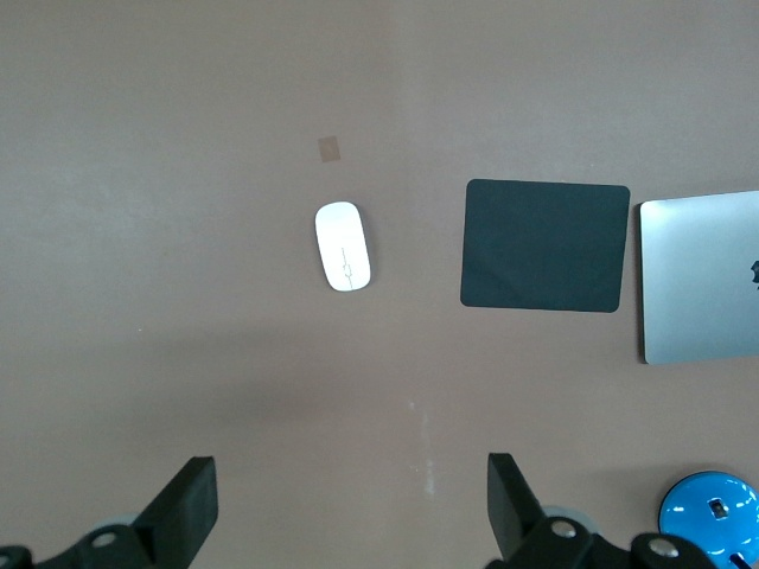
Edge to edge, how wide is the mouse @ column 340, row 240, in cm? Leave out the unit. 5.7
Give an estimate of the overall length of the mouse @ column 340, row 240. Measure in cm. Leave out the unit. 11.2
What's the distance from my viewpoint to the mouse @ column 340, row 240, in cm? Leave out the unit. 57.8
